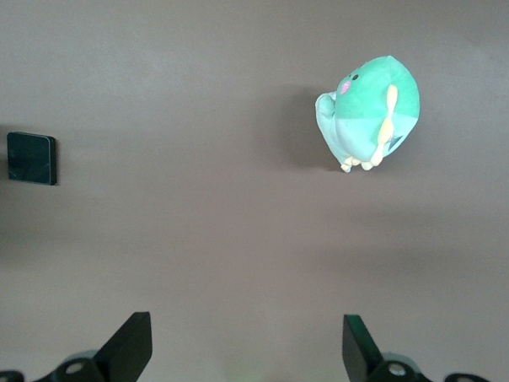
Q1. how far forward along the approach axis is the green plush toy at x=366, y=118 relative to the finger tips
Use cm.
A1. 24.0 cm

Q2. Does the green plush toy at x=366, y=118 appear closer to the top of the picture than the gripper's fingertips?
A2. yes

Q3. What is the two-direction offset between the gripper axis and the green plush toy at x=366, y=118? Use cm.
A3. right: 12.6 cm; up: 13.4 cm

